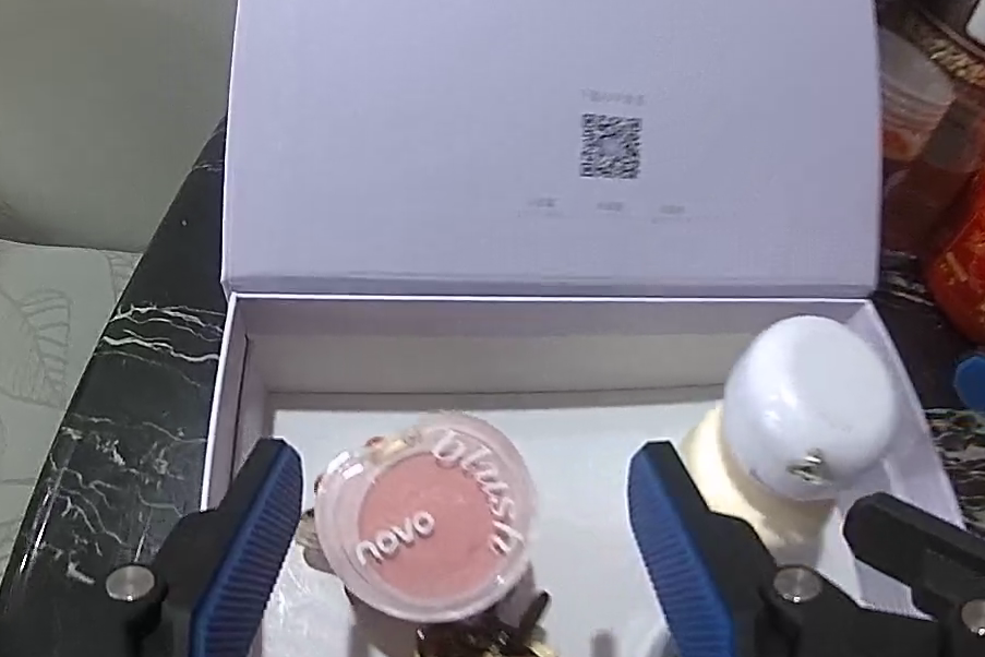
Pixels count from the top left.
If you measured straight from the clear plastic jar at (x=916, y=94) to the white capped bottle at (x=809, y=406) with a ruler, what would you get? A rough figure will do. The distance is about 0.15 m.
